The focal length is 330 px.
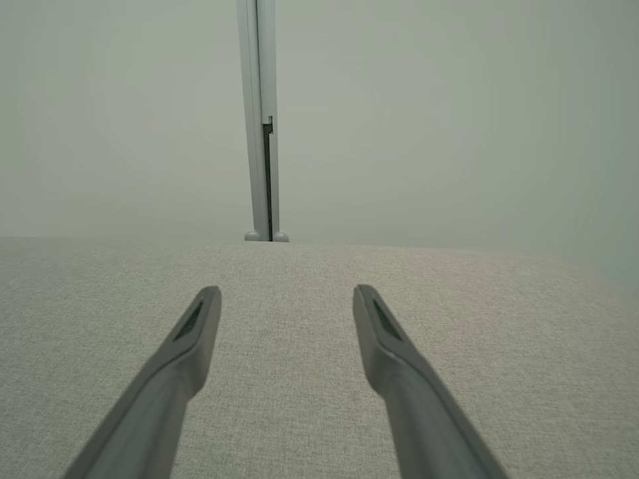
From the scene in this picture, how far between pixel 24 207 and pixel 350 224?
87.5cm

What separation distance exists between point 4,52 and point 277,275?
0.84 metres

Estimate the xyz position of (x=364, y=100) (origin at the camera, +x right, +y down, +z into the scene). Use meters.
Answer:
(0.089, -0.283, 0.708)

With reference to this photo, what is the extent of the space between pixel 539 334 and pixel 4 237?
72.2 cm

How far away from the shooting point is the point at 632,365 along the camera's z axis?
0.28m

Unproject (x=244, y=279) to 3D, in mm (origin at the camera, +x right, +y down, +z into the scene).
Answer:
(-84, 45, 358)

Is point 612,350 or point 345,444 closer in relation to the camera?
point 345,444

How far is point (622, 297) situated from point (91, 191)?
3.347 feet

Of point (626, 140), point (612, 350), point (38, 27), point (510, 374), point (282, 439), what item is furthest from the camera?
point (626, 140)

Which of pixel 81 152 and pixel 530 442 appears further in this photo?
pixel 81 152

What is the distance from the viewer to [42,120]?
0.72 m

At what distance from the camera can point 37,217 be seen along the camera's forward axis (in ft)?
2.68

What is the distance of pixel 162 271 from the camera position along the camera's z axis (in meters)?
0.37

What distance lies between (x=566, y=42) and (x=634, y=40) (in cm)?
12.6

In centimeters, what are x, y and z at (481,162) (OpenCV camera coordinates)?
(34.4, -16.2, 75.8)

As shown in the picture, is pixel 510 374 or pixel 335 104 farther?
pixel 335 104

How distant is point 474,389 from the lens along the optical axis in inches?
9.40

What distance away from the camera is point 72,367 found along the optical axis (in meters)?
0.22

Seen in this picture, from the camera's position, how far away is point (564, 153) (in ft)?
2.46

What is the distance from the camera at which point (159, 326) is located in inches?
10.73

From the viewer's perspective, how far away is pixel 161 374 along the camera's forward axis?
6.9 centimetres

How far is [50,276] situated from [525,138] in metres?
0.87

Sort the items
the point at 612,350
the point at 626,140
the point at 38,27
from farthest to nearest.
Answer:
the point at 626,140, the point at 38,27, the point at 612,350
